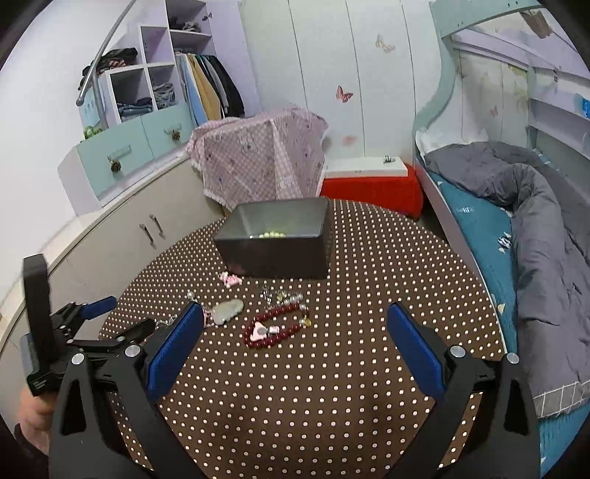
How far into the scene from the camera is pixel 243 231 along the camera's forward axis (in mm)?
281

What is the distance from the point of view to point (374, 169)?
1.348m

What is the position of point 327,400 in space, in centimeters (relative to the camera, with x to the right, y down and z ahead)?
(2.9, 14.0, 16.3)

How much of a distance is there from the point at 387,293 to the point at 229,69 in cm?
175.6

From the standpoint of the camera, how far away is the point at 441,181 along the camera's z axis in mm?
1013

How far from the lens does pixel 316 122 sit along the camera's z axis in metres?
1.317

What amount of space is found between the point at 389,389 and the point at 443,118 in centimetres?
174.8

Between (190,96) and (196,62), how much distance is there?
0.826ft

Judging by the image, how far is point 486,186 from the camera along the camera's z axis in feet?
2.527

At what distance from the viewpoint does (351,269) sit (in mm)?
290

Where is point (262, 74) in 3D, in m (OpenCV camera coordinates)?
(-0.232, -1.216, 1.337)

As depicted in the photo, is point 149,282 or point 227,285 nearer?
point 227,285

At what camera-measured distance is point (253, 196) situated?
1134 mm

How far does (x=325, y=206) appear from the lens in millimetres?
297

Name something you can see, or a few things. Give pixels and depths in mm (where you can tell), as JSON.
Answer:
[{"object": "dark open box", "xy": [277, 240], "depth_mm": 260}, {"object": "pink clip", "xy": [229, 279], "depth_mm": 307}, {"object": "round dotted table", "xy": [313, 387], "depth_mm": 176}, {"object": "dark red bead bracelet", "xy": [277, 326]}, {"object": "red stool", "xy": [372, 187], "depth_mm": 1359}, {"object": "bed", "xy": [516, 221]}]

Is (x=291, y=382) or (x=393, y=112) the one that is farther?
(x=393, y=112)

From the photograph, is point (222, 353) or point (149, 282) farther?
point (149, 282)

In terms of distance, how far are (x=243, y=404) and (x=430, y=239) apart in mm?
324
